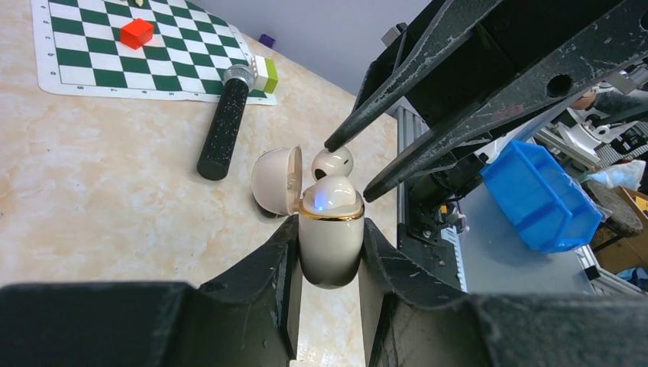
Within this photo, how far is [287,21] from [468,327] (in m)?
0.814

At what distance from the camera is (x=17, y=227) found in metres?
0.301

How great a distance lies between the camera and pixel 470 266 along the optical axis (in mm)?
575

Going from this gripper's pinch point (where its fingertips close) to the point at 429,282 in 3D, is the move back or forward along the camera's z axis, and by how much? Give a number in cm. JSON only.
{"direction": "back", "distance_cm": 7.1}

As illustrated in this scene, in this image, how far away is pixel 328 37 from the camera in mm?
757

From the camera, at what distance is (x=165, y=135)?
445 mm

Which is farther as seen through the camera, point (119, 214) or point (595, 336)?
point (119, 214)

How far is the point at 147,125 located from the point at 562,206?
0.735m

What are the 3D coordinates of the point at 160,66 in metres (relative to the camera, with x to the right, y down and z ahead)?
(-0.270, -0.188, 0.525)

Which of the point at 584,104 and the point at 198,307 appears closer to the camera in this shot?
the point at 198,307

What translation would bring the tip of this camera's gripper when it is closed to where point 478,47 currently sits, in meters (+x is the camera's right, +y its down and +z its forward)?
(0.068, -0.081, 0.000)

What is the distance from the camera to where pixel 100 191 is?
1.173 ft

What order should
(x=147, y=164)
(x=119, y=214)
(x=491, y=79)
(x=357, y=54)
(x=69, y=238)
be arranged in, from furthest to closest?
(x=357, y=54) → (x=147, y=164) → (x=119, y=214) → (x=69, y=238) → (x=491, y=79)

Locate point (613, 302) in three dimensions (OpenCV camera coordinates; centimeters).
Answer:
(2.8, 1.2, 3.3)

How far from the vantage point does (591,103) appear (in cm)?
136.5

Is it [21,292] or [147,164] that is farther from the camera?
[147,164]

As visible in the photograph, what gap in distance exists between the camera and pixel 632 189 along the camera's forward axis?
274.9 cm

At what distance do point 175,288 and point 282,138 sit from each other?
53.2cm

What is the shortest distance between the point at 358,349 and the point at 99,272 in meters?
0.286

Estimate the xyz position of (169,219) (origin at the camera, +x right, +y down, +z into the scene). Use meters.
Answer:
(-0.182, 0.041, 0.375)

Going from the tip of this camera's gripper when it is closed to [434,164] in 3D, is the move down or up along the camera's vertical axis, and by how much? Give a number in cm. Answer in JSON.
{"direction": "up", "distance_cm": 2.8}

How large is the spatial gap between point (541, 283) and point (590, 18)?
669mm

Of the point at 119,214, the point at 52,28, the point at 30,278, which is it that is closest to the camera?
the point at 30,278

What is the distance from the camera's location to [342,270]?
10.7cm

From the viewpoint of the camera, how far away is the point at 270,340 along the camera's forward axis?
0.067 m

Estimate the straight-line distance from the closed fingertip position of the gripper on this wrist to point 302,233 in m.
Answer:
0.042

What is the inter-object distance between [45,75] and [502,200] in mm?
844
